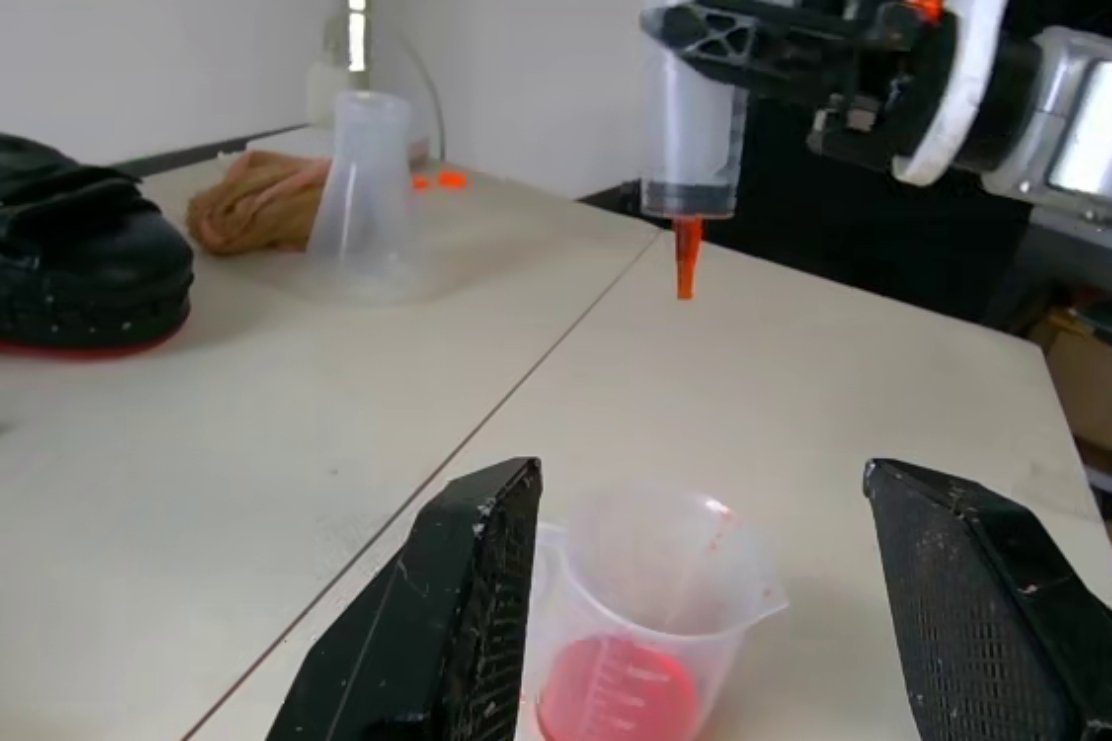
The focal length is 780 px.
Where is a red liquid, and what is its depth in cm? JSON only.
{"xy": [621, 706], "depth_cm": 26.3}
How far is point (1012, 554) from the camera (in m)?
0.071
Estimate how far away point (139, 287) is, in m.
0.421
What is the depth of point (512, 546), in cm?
8.4
